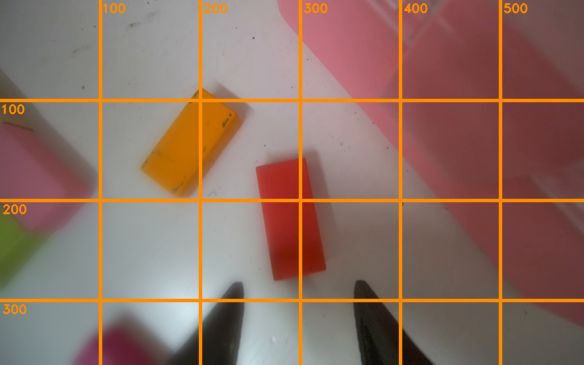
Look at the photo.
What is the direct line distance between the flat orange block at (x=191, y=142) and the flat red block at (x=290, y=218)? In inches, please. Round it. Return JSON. {"answer_in": 3}
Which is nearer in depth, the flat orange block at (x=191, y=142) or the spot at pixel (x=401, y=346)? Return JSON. {"answer": "spot at pixel (x=401, y=346)"}
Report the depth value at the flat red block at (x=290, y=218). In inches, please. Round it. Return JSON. {"answer_in": 5}
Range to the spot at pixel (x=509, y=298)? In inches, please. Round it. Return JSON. {"answer_in": 5}
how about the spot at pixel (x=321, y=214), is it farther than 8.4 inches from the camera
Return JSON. {"answer": false}
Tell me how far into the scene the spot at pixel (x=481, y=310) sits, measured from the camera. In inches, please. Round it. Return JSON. {"answer_in": 5}
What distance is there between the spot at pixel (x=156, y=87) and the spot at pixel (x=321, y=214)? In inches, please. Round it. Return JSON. {"answer_in": 5}
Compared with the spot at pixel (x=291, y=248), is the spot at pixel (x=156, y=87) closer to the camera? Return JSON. {"answer": false}
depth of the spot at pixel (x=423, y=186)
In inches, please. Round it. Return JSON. {"answer_in": 5}
